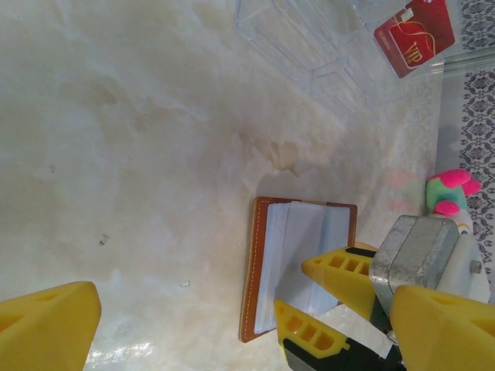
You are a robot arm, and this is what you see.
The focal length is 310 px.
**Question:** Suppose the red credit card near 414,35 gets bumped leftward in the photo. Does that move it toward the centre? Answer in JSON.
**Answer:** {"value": "yes"}

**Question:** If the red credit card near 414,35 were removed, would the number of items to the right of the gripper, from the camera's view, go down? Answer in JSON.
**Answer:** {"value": "yes"}

